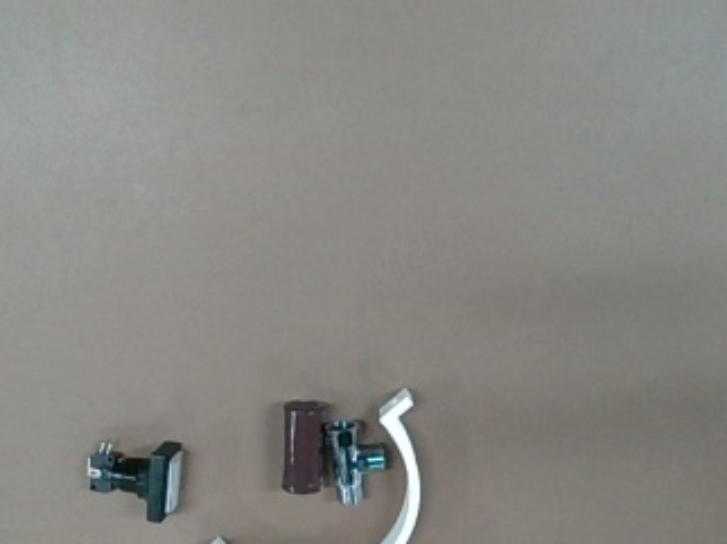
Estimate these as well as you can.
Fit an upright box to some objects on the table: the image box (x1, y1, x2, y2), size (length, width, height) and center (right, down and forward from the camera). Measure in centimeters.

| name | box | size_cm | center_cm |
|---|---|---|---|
| dark brown cylinder | [282, 400, 327, 494] | [6.3, 2.8, 2.6] | [-4.1, 12.0, 60.7] |

